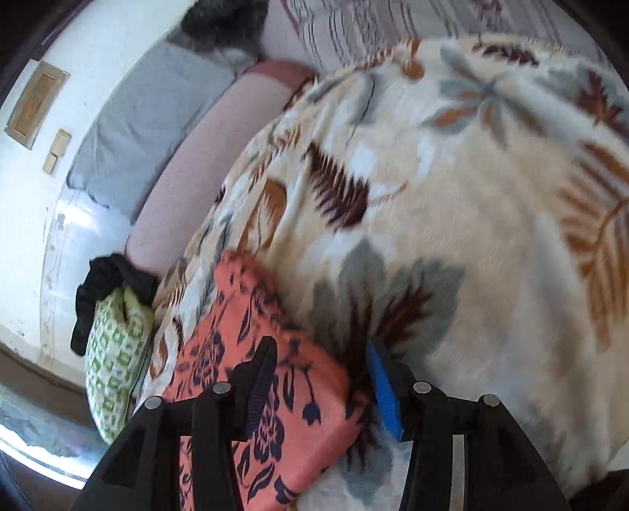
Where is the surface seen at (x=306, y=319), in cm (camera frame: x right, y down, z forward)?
(-1.1, 3.6, 19.9)

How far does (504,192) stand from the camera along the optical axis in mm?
116

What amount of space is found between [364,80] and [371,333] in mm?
454

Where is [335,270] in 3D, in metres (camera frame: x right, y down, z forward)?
(0.013, -0.005, 0.197)

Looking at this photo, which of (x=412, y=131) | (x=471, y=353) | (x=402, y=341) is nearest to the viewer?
(x=471, y=353)

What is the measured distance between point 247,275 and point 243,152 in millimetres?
443

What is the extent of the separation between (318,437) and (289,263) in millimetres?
184

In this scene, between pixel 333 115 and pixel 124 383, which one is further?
pixel 124 383

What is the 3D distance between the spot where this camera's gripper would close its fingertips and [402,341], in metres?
0.048

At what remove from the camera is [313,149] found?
1.047 feet

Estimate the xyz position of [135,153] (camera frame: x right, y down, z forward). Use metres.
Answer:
(-0.551, -0.371, 0.494)

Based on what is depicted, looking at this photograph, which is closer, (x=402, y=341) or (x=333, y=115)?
(x=402, y=341)

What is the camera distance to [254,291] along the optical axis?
19.2 cm

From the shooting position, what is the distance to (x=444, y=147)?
16.6 centimetres

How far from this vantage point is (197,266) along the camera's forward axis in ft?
1.557

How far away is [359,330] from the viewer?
0.516 ft

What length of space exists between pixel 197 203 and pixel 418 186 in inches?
21.14

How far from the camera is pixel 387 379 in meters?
0.079

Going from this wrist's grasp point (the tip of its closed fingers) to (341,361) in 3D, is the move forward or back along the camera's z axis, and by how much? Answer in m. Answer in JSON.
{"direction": "forward", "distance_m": 0.030}

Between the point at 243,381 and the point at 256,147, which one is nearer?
the point at 243,381

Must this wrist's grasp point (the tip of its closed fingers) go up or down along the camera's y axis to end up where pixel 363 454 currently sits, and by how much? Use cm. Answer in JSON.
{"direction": "down", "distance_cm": 6.9}

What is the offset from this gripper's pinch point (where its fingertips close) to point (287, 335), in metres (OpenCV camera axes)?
(-0.020, 0.000, 0.015)

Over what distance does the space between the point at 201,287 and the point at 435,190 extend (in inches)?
15.88

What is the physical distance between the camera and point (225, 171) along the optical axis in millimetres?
524

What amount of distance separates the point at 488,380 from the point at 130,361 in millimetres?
706

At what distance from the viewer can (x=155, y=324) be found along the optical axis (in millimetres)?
547

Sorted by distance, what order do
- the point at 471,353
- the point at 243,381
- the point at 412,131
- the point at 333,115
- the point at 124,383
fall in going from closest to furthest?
the point at 243,381 → the point at 471,353 → the point at 412,131 → the point at 333,115 → the point at 124,383
